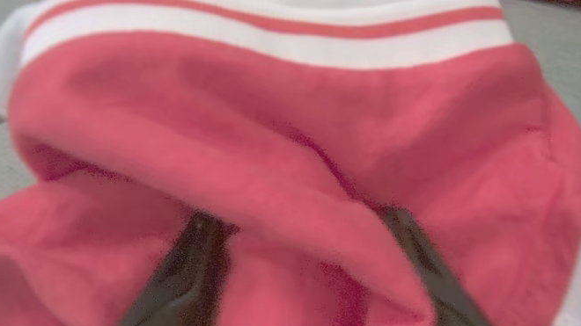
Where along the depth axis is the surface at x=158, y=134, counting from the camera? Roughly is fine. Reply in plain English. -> The range from the camera to the surface at x=158, y=134 is 72 mm.
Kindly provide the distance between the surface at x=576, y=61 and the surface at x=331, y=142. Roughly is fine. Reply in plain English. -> A straight line from the surface at x=576, y=61 to the surface at x=331, y=142 would be 222 mm long.
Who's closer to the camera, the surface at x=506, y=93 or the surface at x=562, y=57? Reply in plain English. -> Of the surface at x=506, y=93 and the surface at x=562, y=57, the one in front from the camera's view is the surface at x=506, y=93.
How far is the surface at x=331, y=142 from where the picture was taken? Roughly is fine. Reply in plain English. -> In camera coordinates, the surface at x=331, y=142 has a depth of 88 mm.
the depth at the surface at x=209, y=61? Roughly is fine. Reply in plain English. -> The distance from the camera to the surface at x=209, y=61 comes out to 79 mm.
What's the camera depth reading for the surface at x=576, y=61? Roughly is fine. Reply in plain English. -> The camera depth at the surface at x=576, y=61 is 239 mm.
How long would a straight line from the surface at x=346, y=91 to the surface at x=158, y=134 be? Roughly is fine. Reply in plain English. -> The segment joining the surface at x=346, y=91 and the surface at x=158, y=134 has a length of 38 mm.
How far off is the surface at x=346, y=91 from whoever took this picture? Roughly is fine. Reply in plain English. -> The z-distance from the camera to the surface at x=346, y=91 is 87 mm.
